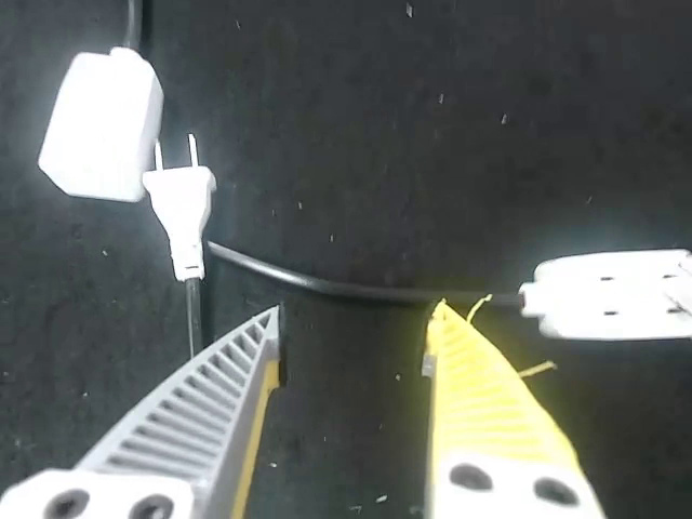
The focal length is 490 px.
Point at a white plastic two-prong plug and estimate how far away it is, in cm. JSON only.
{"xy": [181, 191], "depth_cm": 17.5}
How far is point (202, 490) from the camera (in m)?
0.071
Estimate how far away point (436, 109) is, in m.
0.207
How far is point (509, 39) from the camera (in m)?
0.218
